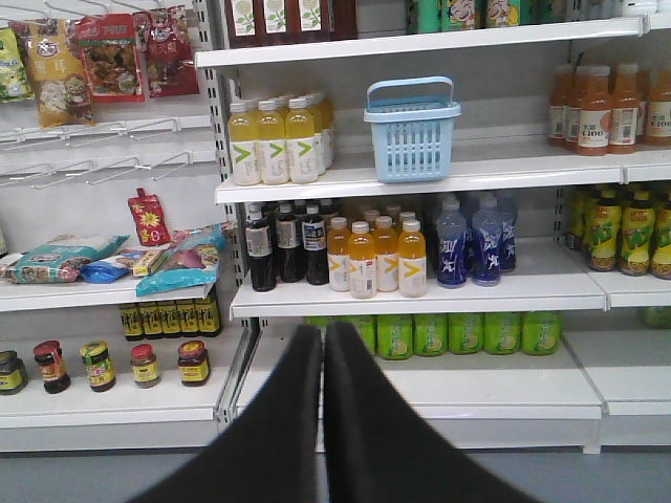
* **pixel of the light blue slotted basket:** (411,130)
